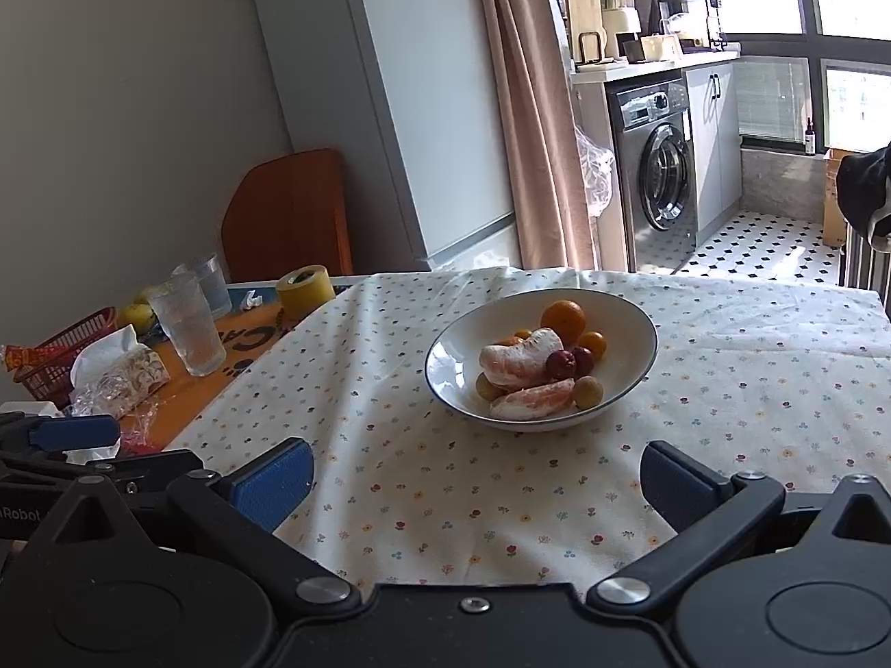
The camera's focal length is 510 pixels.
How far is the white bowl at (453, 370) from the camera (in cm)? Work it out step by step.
Real size ≈ 20.3 cm
Edge pixels: (426, 375), (656, 346)
Size in the image = √((656 - 426)² + (375 - 346)²) = 232 px
Depth = focal length · real size / size in the image = 510 · 20.3 / 232 = 44.6 cm
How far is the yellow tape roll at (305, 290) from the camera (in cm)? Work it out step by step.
Real size ≈ 7.9 cm
Edge pixels: (281, 303), (330, 279)
Size in the image = √((330 - 281)² + (303 - 279)²) = 55 px
Depth = focal length · real size / size in the image = 510 · 7.9 / 55 = 73.3 cm
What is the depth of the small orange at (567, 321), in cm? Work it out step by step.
Real size ≈ 4.0 cm
Edge pixels: (549, 307), (581, 333)
Size in the image = √((581 - 549)² + (333 - 307)²) = 41 px
Depth = focal length · real size / size in the image = 510 · 4.0 / 41 = 49.8 cm
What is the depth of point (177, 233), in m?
1.27
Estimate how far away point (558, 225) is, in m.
1.41
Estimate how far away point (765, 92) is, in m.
2.27
